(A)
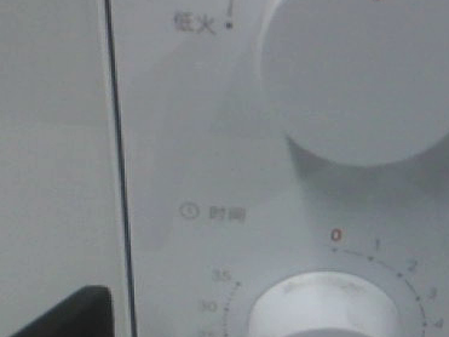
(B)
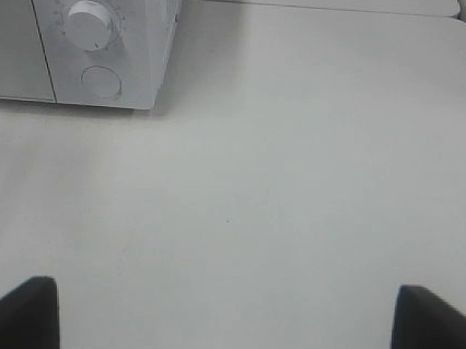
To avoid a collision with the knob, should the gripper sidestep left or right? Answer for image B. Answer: right
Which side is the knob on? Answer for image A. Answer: right
